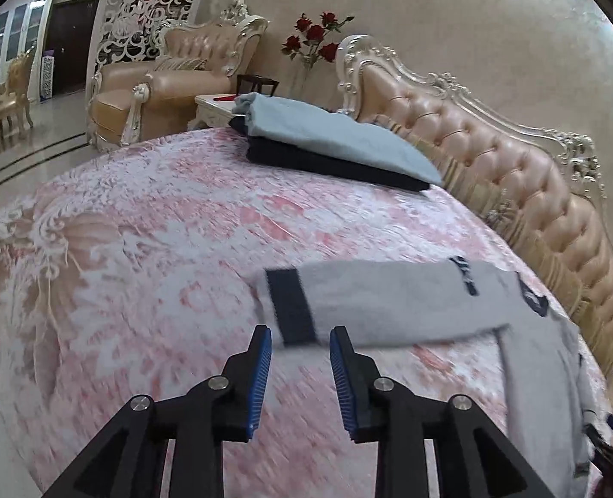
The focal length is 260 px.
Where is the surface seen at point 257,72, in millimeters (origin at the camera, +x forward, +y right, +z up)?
(1352, -289, 1103)

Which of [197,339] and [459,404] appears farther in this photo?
[197,339]

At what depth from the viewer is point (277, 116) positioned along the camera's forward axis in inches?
13.44

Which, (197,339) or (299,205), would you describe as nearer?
(197,339)

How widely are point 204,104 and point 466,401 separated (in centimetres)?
135.6

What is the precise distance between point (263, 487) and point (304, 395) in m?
0.07

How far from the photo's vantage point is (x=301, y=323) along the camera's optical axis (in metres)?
0.19

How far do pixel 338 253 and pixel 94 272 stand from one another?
22.5 cm

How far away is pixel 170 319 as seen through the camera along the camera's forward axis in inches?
6.22

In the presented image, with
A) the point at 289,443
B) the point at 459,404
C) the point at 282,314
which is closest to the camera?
the point at 459,404

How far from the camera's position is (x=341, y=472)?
119mm

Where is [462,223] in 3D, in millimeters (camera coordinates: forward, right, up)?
(486, 329, 59)

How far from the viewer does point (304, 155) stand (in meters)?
0.36

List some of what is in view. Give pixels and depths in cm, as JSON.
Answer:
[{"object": "bedside table", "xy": [213, 106], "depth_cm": 102.0}, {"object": "tufted headboard", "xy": [518, 183], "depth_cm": 75.5}, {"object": "pink bedspread", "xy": [130, 226], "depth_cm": 20.0}, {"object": "dark cuff", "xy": [292, 307], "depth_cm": 19.8}, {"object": "armchair", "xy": [165, 89], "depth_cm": 95.2}]

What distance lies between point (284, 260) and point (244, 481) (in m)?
0.18

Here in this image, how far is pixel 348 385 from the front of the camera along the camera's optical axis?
0.08 metres

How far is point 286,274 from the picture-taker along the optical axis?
0.22 meters

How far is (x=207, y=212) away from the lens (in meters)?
0.24
